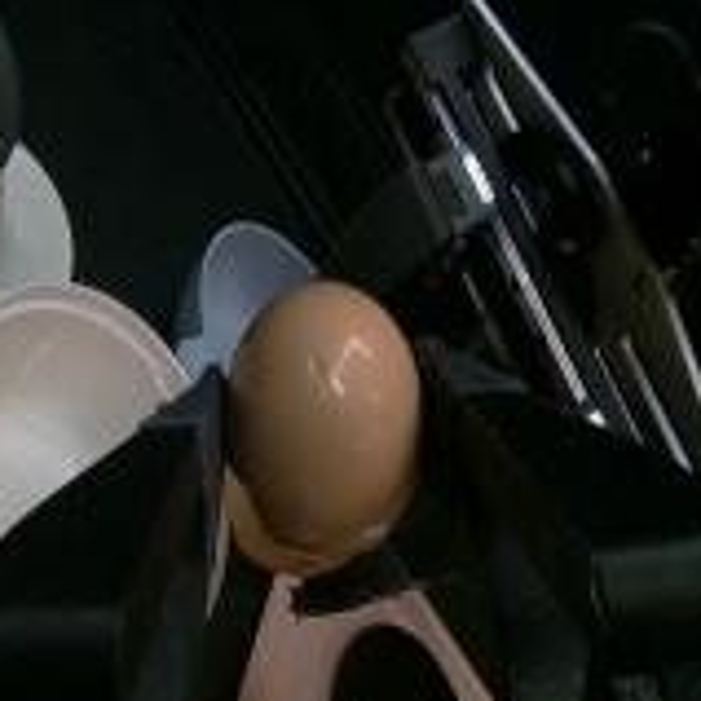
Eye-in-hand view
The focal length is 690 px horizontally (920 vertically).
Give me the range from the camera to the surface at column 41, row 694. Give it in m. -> Approximately 0.069 m.
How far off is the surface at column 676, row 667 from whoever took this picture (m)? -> Approximately 0.076 m.
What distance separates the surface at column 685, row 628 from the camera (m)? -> Approximately 0.075 m.
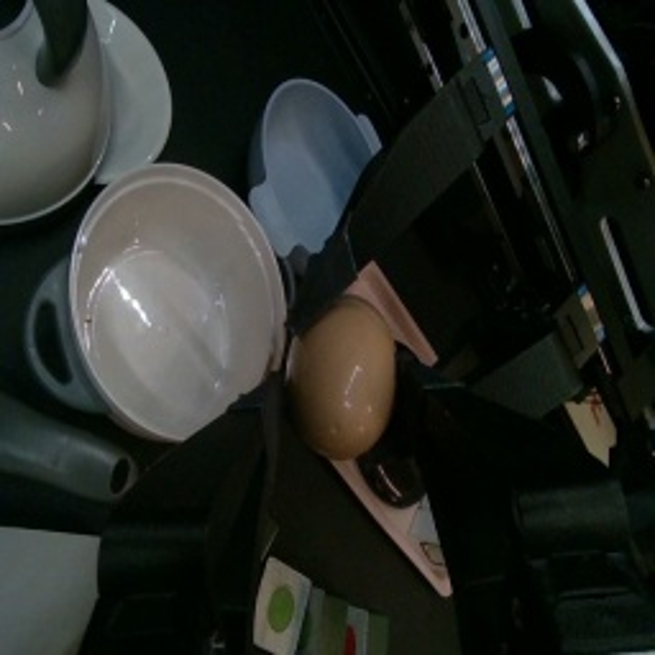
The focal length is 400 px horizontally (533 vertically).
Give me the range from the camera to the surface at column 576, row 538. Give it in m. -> Approximately 0.072 m.
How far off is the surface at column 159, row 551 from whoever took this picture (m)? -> Approximately 0.069 m.
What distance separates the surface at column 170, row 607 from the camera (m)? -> Approximately 0.069 m.
